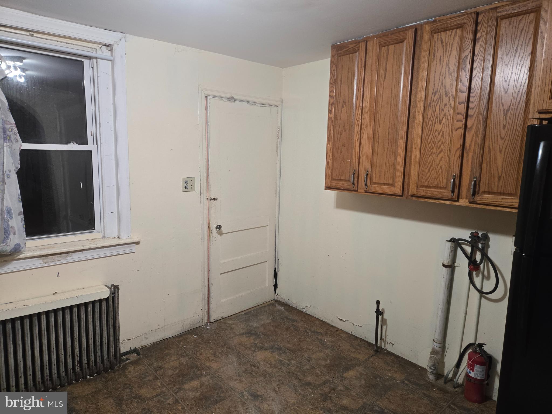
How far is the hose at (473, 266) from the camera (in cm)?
235.6
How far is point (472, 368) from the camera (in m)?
2.35
